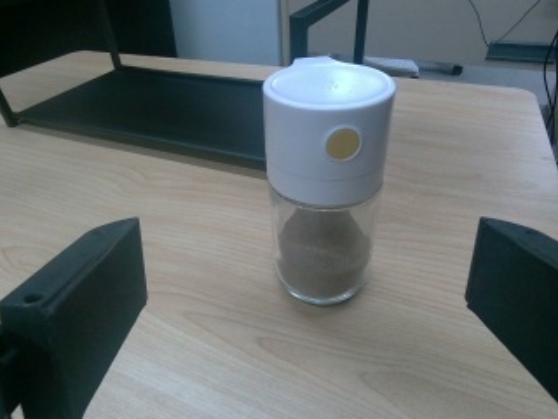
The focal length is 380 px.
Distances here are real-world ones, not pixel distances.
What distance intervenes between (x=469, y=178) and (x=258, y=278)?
24.0 centimetres

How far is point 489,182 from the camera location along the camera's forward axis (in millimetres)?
371

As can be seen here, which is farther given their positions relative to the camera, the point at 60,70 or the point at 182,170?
the point at 60,70

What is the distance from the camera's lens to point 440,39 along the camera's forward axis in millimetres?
1453

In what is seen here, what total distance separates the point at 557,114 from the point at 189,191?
1.732m

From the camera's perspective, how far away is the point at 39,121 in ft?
1.634

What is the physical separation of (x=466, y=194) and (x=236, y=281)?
23.1cm

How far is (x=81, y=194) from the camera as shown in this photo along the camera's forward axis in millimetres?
374

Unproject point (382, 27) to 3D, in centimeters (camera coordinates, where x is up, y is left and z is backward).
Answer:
(73.1, -41.5, -152.2)

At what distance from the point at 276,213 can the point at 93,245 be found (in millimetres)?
158

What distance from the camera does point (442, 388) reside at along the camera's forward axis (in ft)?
0.696

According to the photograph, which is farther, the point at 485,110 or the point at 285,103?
the point at 485,110

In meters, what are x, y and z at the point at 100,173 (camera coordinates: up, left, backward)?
(0.039, 0.193, -0.406)

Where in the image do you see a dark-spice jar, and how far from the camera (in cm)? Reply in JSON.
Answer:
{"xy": [328, 178], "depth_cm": 19.3}

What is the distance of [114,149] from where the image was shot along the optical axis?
1.475 ft

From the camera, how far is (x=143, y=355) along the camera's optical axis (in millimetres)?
233

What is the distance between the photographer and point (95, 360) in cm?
7.0

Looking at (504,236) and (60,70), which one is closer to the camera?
(504,236)
